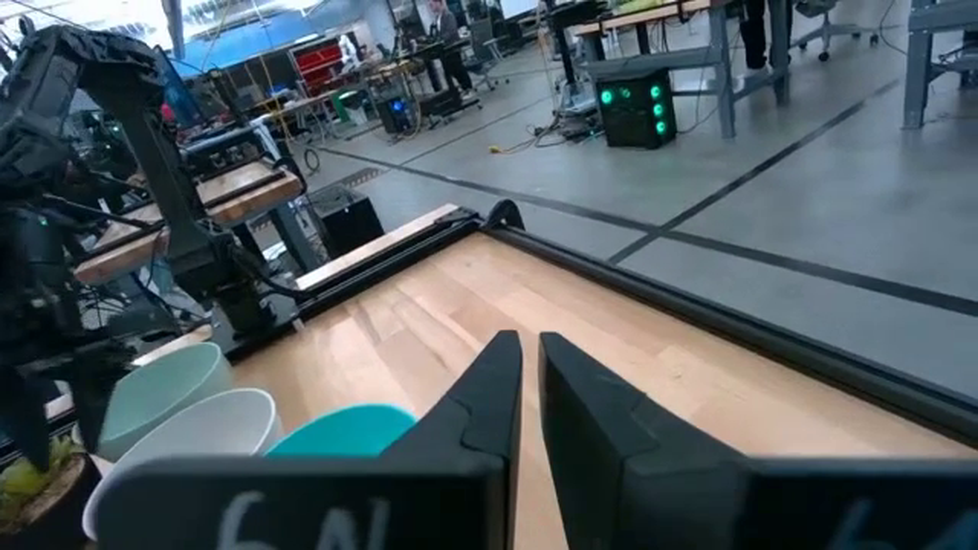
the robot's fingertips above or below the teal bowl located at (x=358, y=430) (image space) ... Above
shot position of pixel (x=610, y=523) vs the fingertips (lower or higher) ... Lower
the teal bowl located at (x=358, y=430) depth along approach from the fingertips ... 7.7 inches
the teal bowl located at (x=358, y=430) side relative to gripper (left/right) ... Left
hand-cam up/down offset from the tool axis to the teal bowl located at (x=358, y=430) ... Down 6.9 inches
